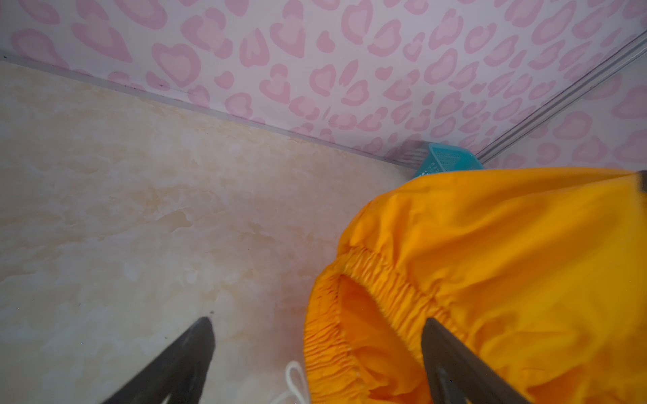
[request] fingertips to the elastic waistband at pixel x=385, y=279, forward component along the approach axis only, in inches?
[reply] 2.9 inches.
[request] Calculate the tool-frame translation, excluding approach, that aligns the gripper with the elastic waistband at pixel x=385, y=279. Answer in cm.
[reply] 5.7 centimetres to the right; 4.5 centimetres down.
